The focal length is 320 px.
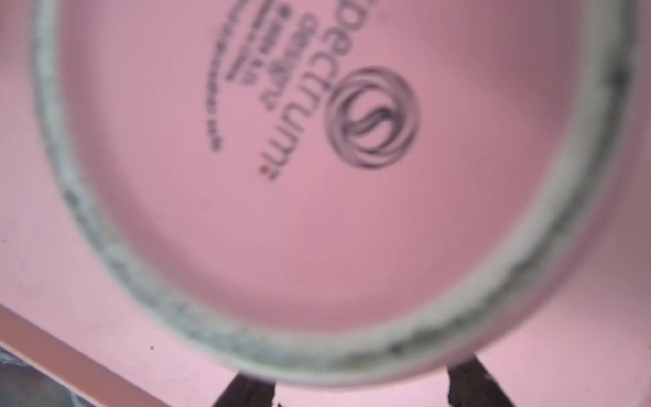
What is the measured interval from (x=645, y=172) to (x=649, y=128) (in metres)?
0.02

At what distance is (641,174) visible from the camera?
0.406 ft

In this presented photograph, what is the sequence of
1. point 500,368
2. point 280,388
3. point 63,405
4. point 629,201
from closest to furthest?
point 629,201, point 500,368, point 280,388, point 63,405

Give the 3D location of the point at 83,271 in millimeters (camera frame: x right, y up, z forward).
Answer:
(-136, -35, 203)

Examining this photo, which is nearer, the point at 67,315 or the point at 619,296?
the point at 619,296

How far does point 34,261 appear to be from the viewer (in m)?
0.21

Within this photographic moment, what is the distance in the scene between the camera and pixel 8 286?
8.61 inches

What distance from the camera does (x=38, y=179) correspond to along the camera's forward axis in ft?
0.67

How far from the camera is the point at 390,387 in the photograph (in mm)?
164

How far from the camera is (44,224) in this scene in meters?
0.21

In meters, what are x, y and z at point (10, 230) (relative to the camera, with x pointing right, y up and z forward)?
(-0.184, -0.013, 0.213)

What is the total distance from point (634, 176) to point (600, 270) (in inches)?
1.60

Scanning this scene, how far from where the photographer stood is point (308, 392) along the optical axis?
0.18m

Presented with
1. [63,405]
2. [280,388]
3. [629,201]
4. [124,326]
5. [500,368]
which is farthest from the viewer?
[63,405]

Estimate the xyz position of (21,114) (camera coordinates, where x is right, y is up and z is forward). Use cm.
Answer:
(-17.3, 4.9, 20.2)

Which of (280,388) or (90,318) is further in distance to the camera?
(90,318)

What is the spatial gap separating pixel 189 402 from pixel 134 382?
0.04 m

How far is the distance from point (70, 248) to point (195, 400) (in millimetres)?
107

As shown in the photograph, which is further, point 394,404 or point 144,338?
point 144,338

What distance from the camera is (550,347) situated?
141 millimetres

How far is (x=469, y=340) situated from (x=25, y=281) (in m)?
0.25

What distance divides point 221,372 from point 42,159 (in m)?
0.15

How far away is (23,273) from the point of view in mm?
215
